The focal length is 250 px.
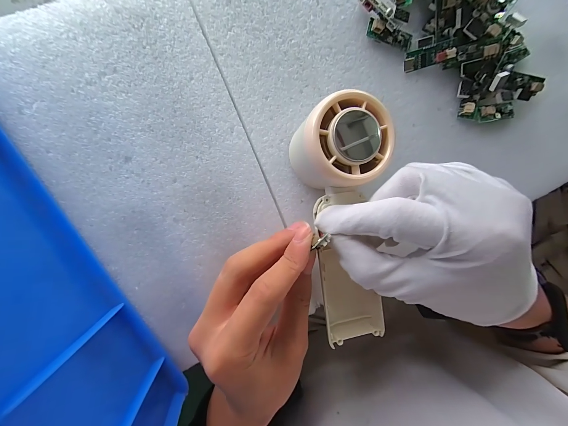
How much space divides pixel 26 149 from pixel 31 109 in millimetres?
27

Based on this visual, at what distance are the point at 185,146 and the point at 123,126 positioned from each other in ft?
0.14

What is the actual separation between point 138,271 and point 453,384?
0.902 feet

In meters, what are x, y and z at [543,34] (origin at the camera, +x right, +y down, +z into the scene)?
(0.239, -0.165, 0.228)

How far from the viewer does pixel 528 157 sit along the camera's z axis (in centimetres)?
22.8

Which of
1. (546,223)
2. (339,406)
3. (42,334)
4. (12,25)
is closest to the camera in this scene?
(42,334)

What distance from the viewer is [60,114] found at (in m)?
0.17

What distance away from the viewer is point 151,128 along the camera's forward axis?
0.580ft

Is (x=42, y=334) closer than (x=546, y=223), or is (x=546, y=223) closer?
(x=42, y=334)

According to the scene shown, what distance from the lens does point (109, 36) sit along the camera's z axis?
6.63 inches

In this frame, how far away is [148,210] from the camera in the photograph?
0.18 meters

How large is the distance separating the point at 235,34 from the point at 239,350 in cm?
20.8

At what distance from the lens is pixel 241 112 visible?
0.606 ft

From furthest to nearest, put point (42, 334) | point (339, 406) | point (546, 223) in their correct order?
point (546, 223) → point (339, 406) → point (42, 334)

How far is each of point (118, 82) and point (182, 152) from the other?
0.06 metres

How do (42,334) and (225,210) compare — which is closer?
(42,334)

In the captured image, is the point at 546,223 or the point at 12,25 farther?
the point at 546,223

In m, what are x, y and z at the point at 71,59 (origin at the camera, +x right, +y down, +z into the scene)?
(-0.143, -0.104, 0.167)

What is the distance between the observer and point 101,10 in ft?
0.55

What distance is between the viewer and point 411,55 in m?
0.20

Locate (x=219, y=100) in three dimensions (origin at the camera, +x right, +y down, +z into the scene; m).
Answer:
(-0.047, -0.083, 0.182)

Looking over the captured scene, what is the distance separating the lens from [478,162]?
221 millimetres

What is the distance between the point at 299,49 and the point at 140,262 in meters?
0.20
